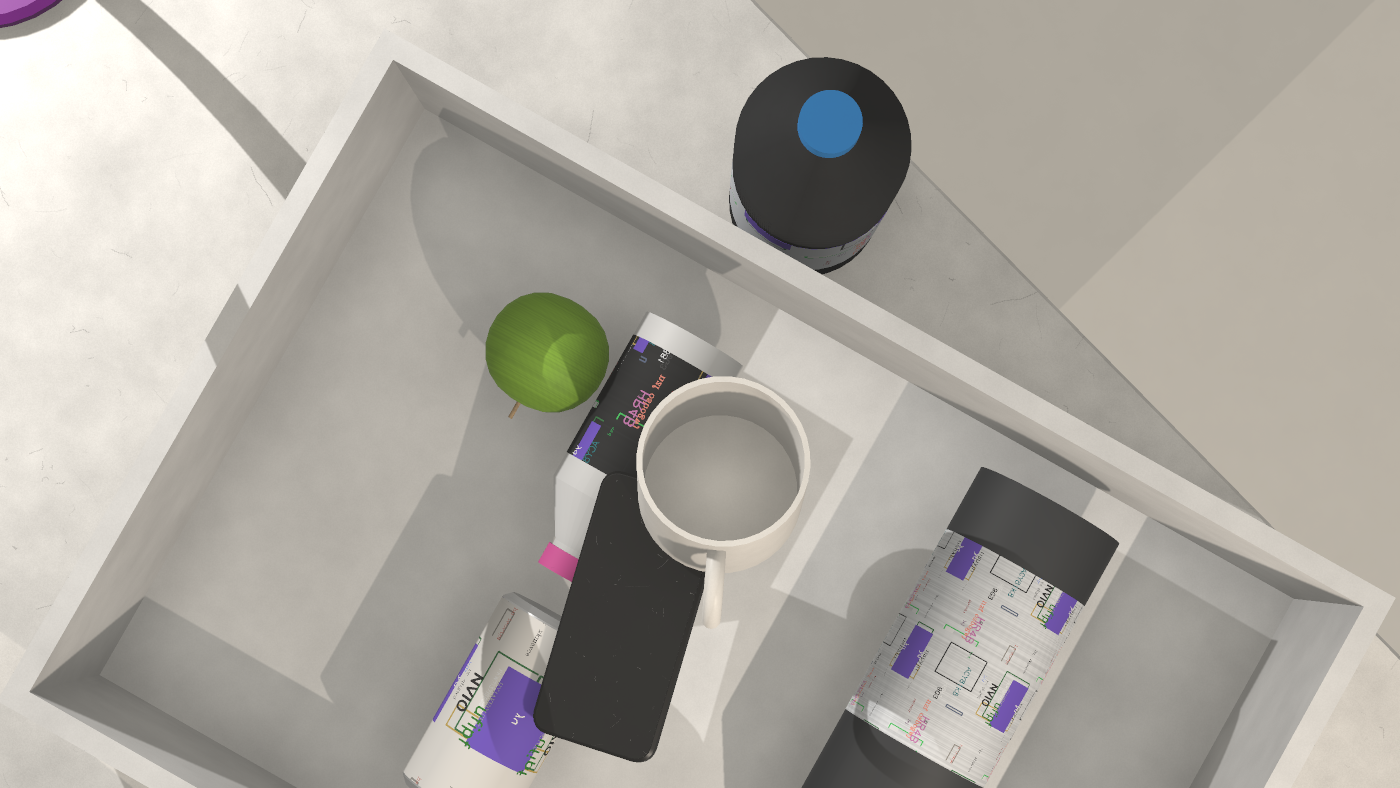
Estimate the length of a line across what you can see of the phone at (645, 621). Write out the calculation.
Actual size ≈ 7.2 cm
Edge pixels: (567, 598), (689, 634)
Size in pixels = √((689 − 567)² + (634 − 598)²) = 127 px
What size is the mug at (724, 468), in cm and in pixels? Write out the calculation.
Actual size ≈ 10.3 cm
Edge pixels: (661, 548), (781, 399)
Size in pixels = √((781 − 661)² + (548 − 399)²) = 191 px
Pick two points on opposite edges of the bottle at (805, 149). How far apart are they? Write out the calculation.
Actual size ≈ 8.6 cm
Edge pixels: (740, 113), (893, 199)
Size in pixels = √((893 − 740)² + (199 − 113)²) = 176 px
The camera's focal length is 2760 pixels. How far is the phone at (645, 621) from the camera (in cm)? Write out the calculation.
Distance = focal length × actual size / size in pixels = 2760 × 7.2 / 127 = 156.5 cm
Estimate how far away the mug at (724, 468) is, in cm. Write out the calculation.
Distance = focal length × actual size / size in pixels = 2760 × 10.3 / 191 = 148.8 cm
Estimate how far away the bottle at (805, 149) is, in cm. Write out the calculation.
Distance = focal length × actual size / size in pixels = 2760 × 8.6 / 176 = 134.9 cm
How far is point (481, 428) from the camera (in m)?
1.59
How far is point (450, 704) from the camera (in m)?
1.53
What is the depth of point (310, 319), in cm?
159.5
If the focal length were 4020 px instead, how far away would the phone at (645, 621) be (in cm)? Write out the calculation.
Distance = focal length × actual size / size in pixels = 4020 × 7.2 / 127 = 227.9 cm
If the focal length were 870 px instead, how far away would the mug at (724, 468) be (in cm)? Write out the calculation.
Distance = focal length × actual size / size in pixels = 870 × 10.3 / 191 = 46.9 cm
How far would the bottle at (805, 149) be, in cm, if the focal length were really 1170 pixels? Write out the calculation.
Distance = focal length × actual size / size in pixels = 1170 × 8.6 / 176 = 57.2 cm
